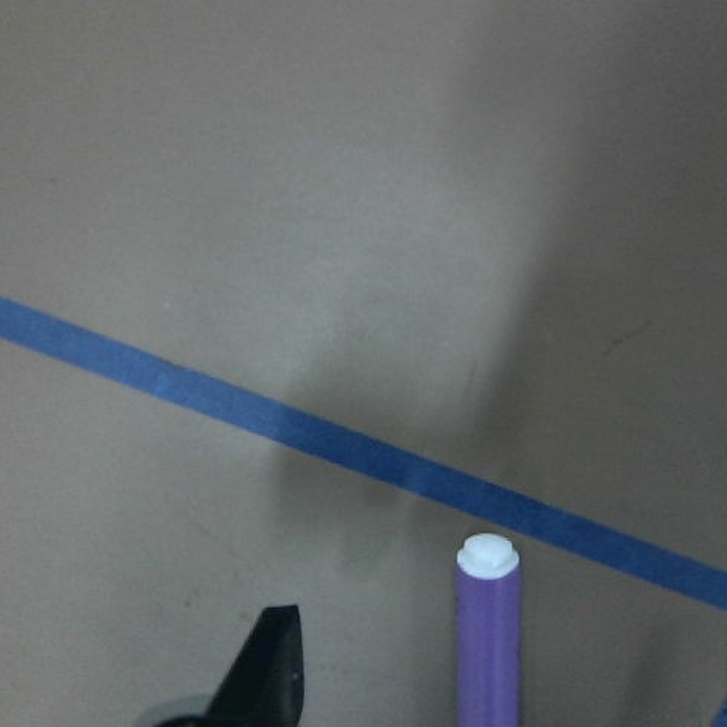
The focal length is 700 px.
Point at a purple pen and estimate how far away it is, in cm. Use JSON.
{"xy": [488, 561], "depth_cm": 17.2}
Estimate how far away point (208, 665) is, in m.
0.191
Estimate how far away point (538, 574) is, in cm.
18.3
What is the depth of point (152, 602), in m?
0.187
